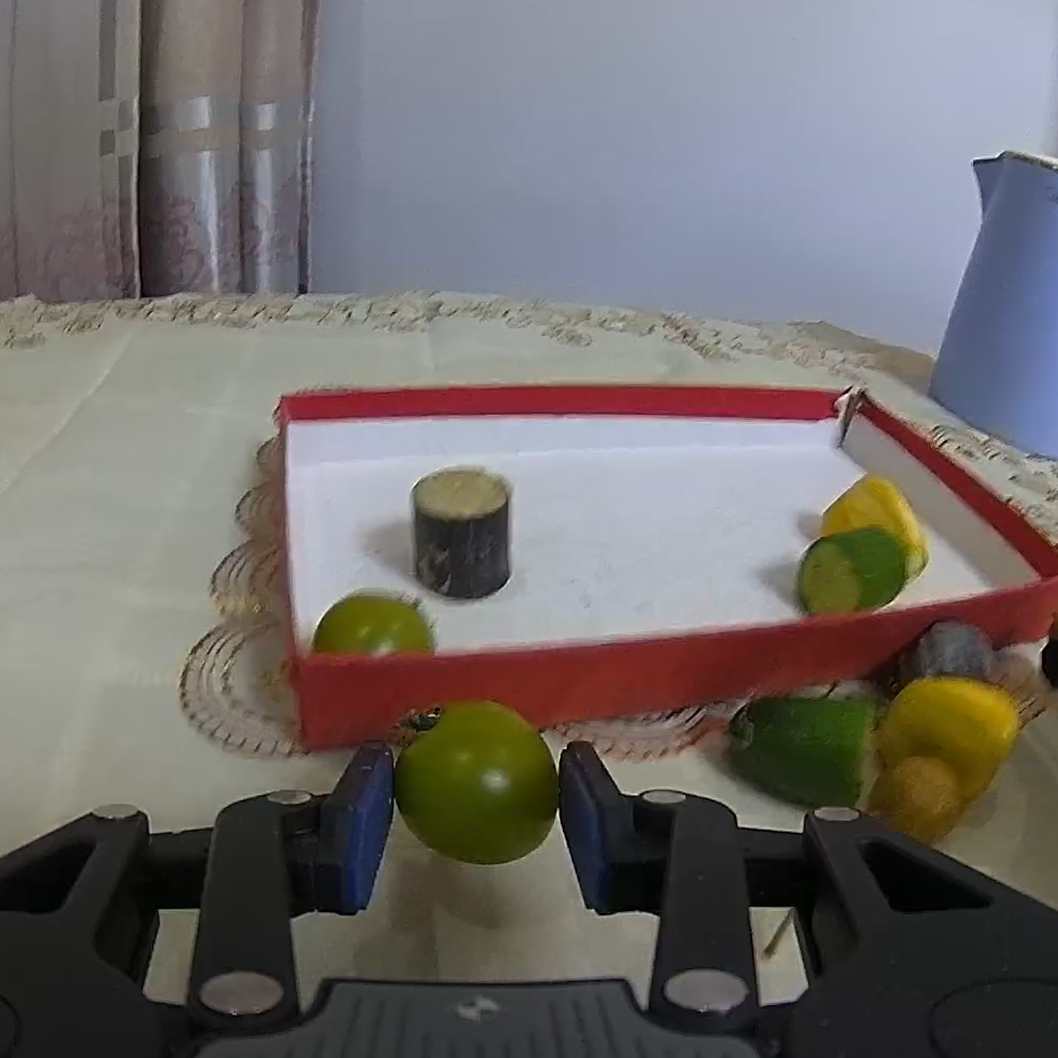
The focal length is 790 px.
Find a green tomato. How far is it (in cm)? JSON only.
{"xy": [479, 781], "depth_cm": 14.2}
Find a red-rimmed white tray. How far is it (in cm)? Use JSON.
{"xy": [661, 509], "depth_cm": 34.3}
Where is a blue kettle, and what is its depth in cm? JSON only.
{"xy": [1025, 365], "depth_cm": 48.4}
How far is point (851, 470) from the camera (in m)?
0.400
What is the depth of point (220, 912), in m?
0.072
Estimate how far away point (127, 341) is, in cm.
49.1
